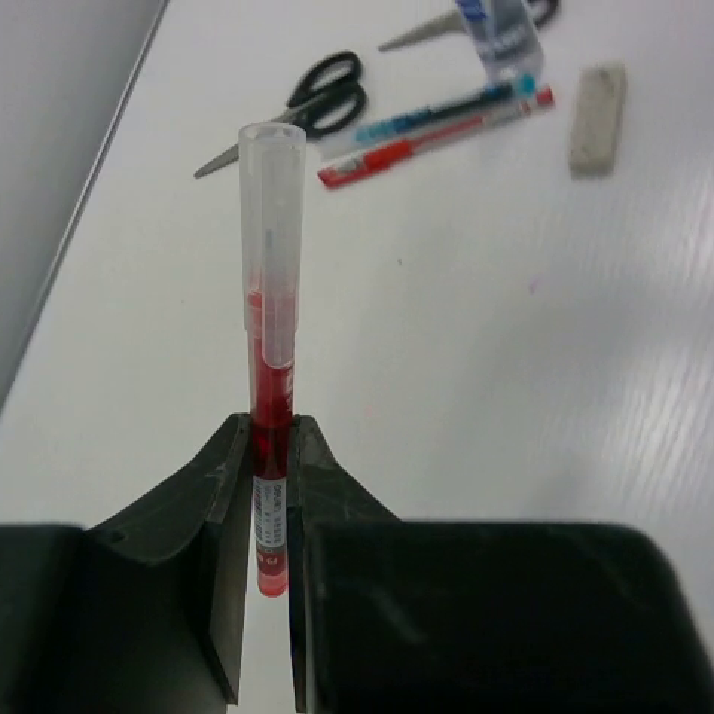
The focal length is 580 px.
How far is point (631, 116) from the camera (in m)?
0.290
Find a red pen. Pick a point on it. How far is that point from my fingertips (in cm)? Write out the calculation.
Where the fingertips would meet: pixel (269, 428), depth: about 14.9 cm
Red pen: pixel (372, 162), depth: about 37.1 cm
Forward = object depth - fingertip depth = 37.1 - 14.9 = 22.2 cm
Right of the fingertips: about 5.7 cm
Down from the fingertips: about -14.5 cm
Total distance = sqrt(forward^2 + right^2 + down^2) = sqrt(22.2^2 + 5.7^2 + (-14.5)^2) = 27.1 cm
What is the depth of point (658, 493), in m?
0.242
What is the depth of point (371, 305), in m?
0.346
